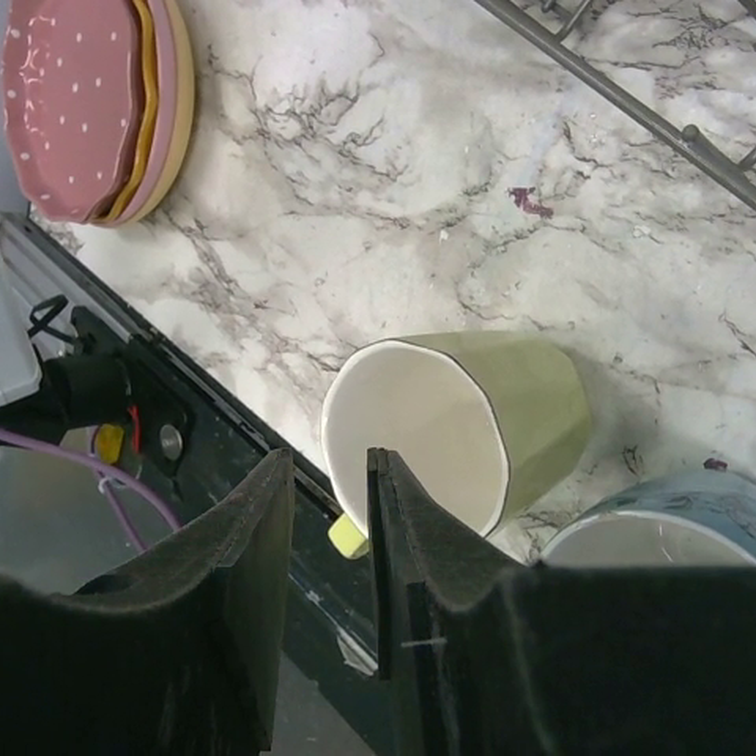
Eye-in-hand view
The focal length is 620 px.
Q1. Suppose the image is cut in two down the middle and only the left piece is saved. Is the pale yellow mug in the saved piece?
A1. no

Q2. Sideways bump of the pale yellow mug with the gripper: leading edge is right or left, camera view?
A2. right

